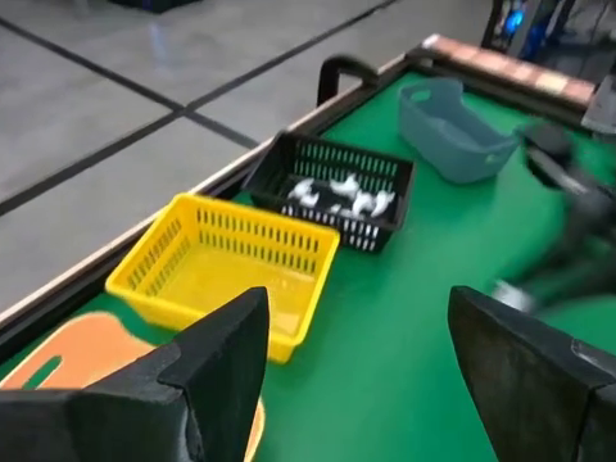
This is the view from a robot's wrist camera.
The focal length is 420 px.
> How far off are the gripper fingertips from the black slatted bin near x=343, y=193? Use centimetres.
about 36.2 cm
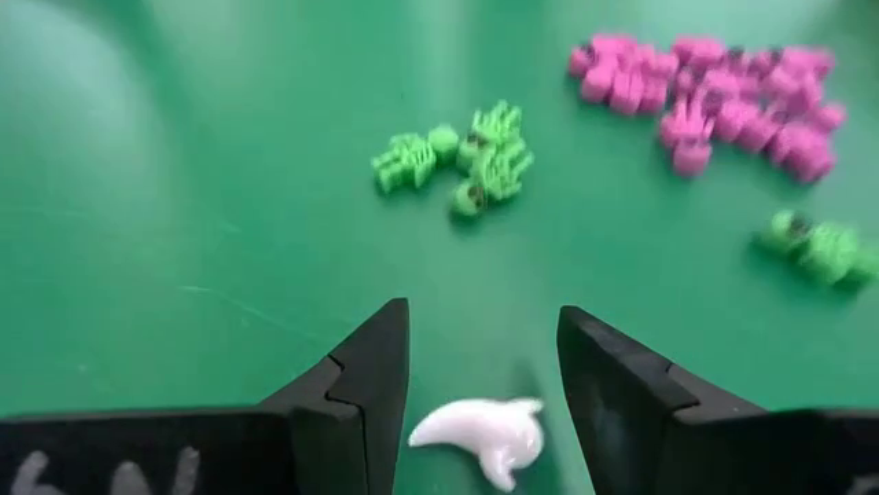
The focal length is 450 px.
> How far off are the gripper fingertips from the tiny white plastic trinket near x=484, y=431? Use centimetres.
about 2.9 cm
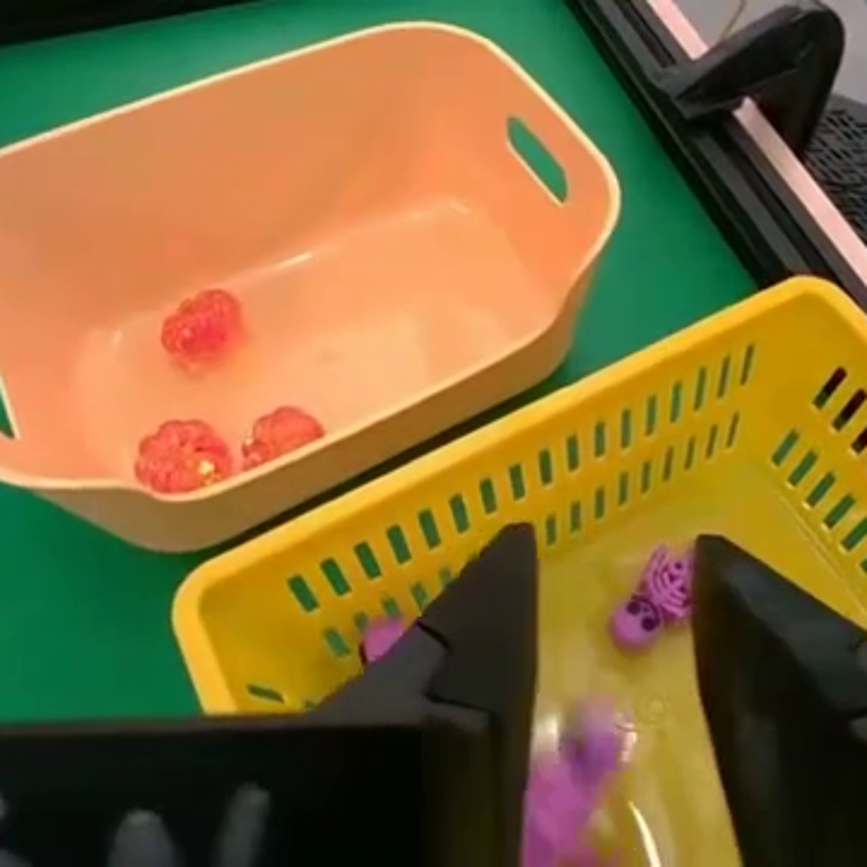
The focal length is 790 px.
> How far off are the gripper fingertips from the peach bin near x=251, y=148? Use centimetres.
about 17.6 cm
